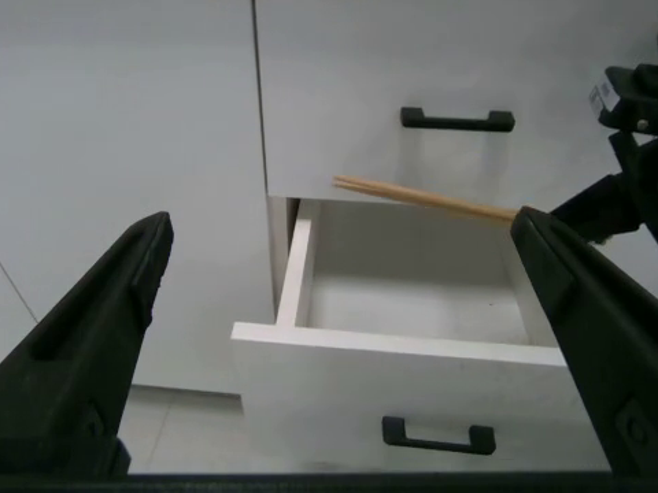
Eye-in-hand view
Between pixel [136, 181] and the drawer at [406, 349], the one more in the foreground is the drawer at [406, 349].
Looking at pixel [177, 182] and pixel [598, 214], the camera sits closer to pixel [598, 214].
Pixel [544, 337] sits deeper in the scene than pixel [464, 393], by 15.4 cm.
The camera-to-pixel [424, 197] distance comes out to 46.0 cm.
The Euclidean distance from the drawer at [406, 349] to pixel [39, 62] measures 42.9 cm.
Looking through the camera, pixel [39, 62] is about 41.6 cm away.
